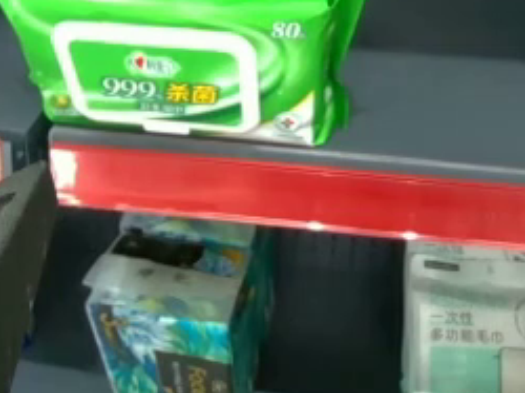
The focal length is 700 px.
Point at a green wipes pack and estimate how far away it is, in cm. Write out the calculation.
Position in the image: (169, 34)
Edge pixels: (18, 38), (349, 48)
Span in pixels = √((349 - 18)² + (48 - 38)²) = 331 px
Physical span ≈ 18.3 cm
Distance from the camera = focal length × physical span / span in pixels = 700 × 18.3 / 331 = 38.7 cm
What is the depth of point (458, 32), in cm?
52.8
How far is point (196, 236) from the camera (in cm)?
63.3
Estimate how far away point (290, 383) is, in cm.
74.3
